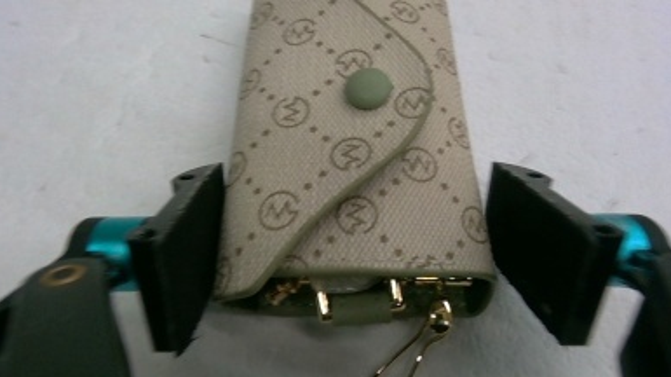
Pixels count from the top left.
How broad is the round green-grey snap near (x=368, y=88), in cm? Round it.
approximately 1 cm
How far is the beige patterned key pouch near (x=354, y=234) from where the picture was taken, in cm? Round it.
approximately 8 cm
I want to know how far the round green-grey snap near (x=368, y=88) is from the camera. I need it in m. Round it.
approximately 0.08 m
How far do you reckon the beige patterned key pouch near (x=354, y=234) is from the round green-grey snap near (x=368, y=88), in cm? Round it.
approximately 3 cm
